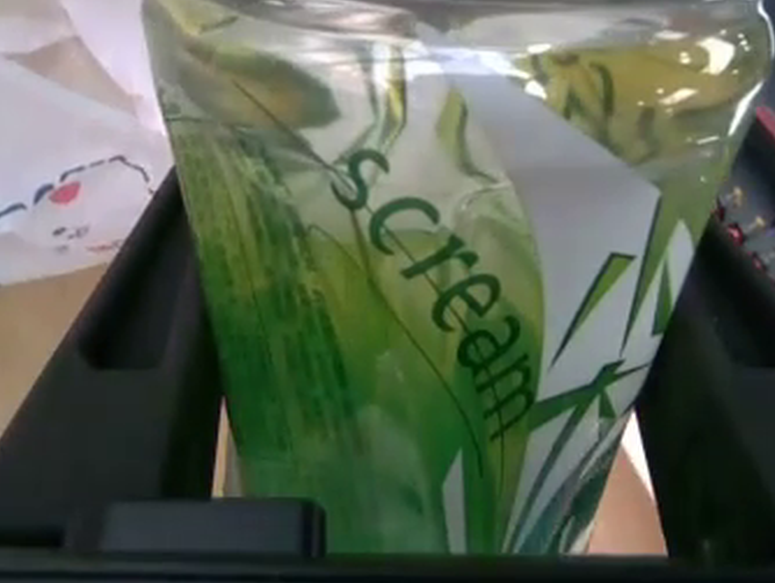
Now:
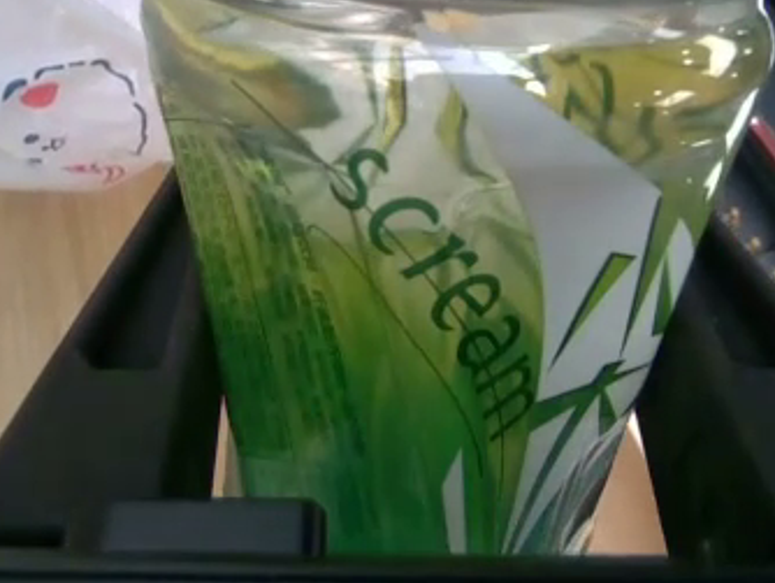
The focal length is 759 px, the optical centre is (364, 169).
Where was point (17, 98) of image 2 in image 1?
[46, 200]
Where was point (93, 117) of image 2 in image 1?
[112, 205]
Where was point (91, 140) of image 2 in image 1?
[111, 224]
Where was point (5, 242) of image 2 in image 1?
[36, 310]
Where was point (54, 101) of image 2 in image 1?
[77, 196]
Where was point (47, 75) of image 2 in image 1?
[71, 176]
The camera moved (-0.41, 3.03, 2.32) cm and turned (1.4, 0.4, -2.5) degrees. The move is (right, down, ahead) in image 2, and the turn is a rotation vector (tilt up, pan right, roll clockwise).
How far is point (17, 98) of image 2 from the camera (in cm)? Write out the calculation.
In image 1: (46, 200)
Lens distortion: small
With the camera's turn undone = (46, 200) rotated by (-1.4, -0.4, 2.5) degrees = (38, 205)
Parallax in y = 205 − 98 = 107 px
Pixels from centre = 205 − 169 = 36 px
Depth = (focal length × move down − pixels from centre × move ahead) ÷ parallax = (759 × 3.03 − 36 × 2.32) ÷ 107 = (2299.77 − 83.52) ÷ 107 = 2216.25 ÷ 107 = 20.7 cm
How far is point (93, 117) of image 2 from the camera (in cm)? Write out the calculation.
In image 1: (112, 205)
Lens distortion: small
With the camera's turn undone = (112, 205) rotated by (-1.4, -0.4, 2.5) degrees = (104, 213)
Parallax in y = 213 − 117 = 96 px
Pixels from centre = 213 − 169 = 44 px
Depth = (focal length × move down − pixels from centre × move ahead) ÷ parallax = (759 × 3.03 − 44 × 2.32) ÷ 96 = (2299.77 − 102.08) ÷ 96 = 2197.69 ÷ 96 = 22.9 cm
